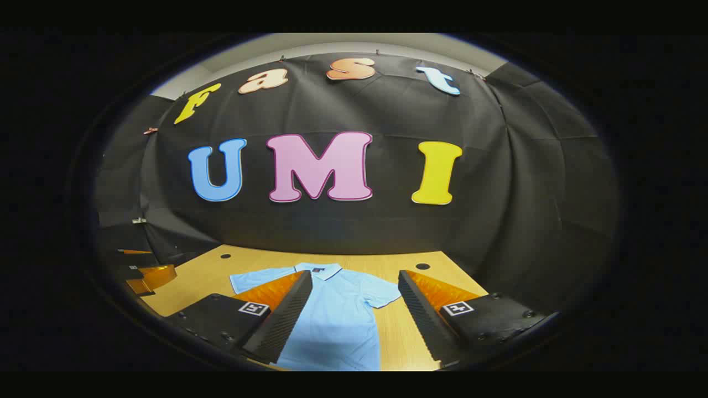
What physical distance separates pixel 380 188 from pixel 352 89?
46.3 centimetres

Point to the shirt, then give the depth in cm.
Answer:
[337,315], 33.8 cm

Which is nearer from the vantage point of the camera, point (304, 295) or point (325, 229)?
point (304, 295)

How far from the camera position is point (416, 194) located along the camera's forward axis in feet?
1.99

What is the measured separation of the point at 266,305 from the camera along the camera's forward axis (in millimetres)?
71

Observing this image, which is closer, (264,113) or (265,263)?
(264,113)

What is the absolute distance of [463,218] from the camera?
2.087ft

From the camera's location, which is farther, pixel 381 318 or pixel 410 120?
pixel 410 120

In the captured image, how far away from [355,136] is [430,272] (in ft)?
2.08

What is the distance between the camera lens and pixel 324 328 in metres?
0.28

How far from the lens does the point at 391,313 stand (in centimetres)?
34.7

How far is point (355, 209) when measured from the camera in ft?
2.08

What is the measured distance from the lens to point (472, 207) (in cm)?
61.1

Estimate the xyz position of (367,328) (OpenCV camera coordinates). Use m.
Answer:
(0.030, 0.304, 0.291)

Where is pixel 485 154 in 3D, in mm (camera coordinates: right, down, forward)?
(594, -298, 517)

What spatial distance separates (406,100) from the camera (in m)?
0.47

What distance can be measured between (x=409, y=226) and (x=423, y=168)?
0.27 metres

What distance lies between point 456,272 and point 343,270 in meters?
0.45
